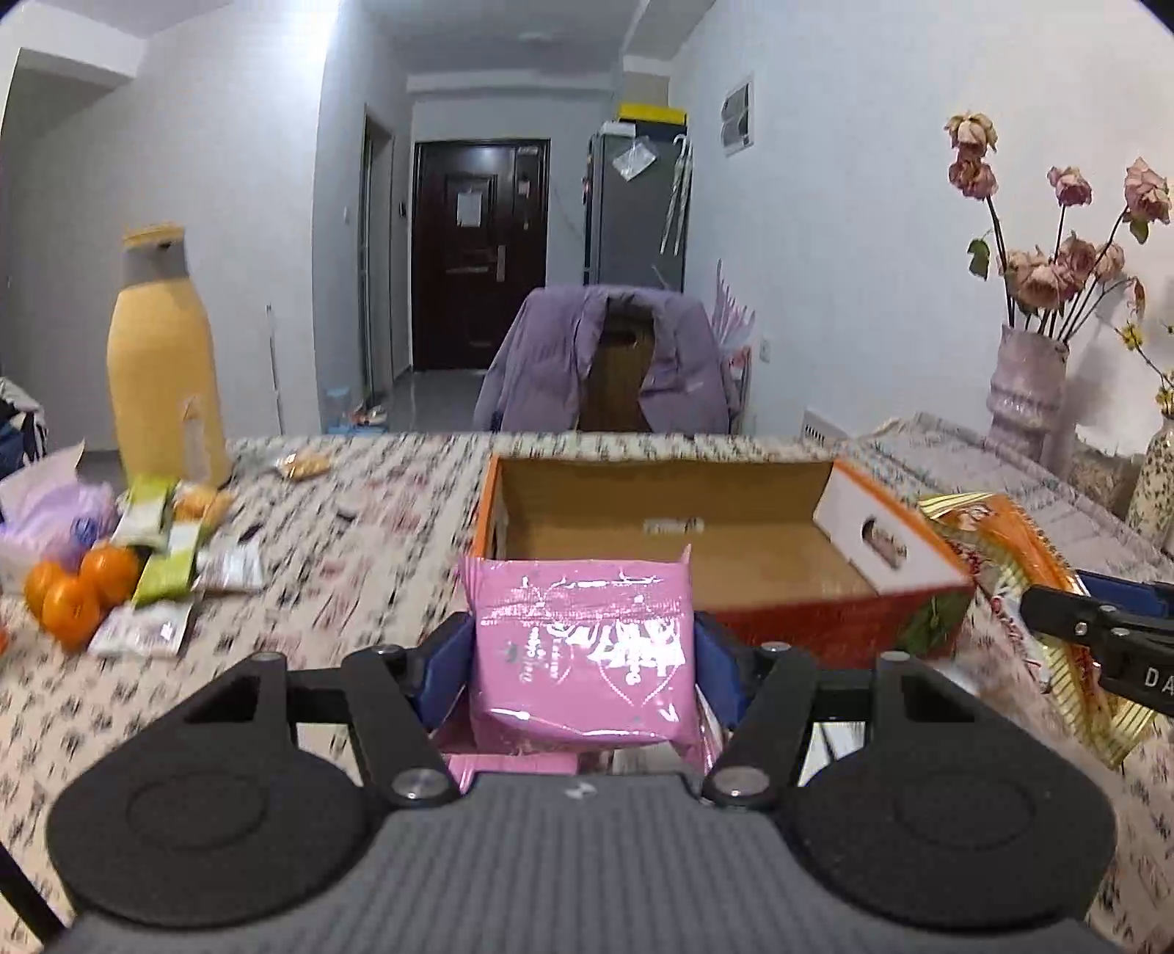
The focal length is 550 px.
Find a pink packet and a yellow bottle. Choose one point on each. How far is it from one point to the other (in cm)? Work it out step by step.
Pink packet: at (585, 647), depth ≈ 13.6 cm
Yellow bottle: at (161, 362), depth ≈ 43.8 cm
Offset across the image ≈ 47.4 cm
Depth offset = 43.8 - 13.6 = 30.2 cm
Straight-line distance = √(offset across the image² + depth offset²) = √(47.4² + 30.2²) = 56.2 cm
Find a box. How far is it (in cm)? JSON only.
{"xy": [800, 555], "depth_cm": 46.3}
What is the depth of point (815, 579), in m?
0.42
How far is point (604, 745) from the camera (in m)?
0.12
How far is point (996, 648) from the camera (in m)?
0.32
